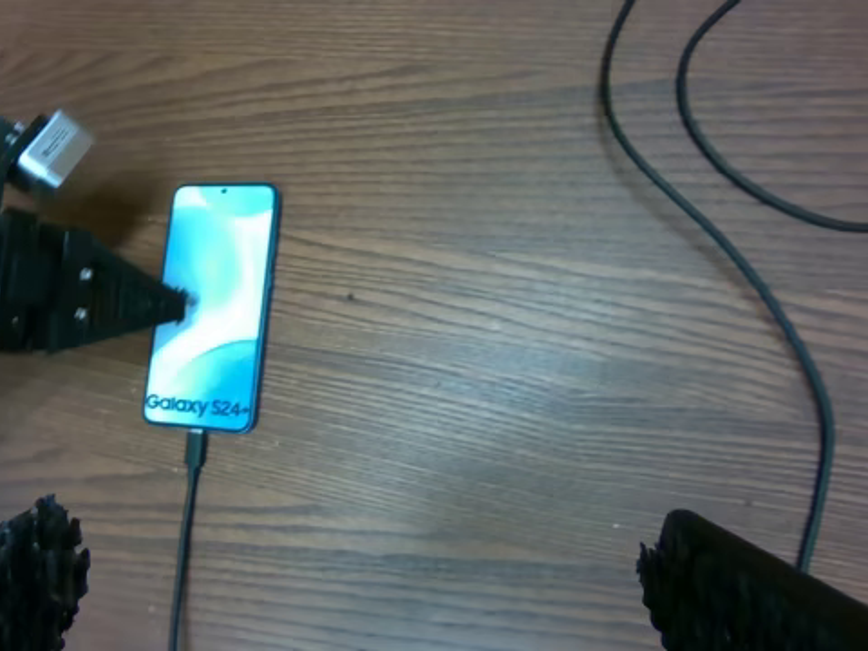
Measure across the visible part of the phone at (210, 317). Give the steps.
Real size ≈ 15.6 cm
Endpoints: (198, 428), (226, 185)
Size in pixels = √((226 − 198)² + (428 − 185)²) = 245 px
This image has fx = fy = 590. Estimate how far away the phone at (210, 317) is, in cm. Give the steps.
Depth = focal length × real size / size in pixels = 590 × 15.6 / 245 = 37.6 cm
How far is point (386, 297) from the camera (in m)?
0.357
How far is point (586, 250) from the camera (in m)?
0.339
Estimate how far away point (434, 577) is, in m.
0.325
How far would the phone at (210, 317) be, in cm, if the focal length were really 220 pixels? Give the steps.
Depth = focal length × real size / size in pixels = 220 × 15.6 / 245 = 14.0 cm
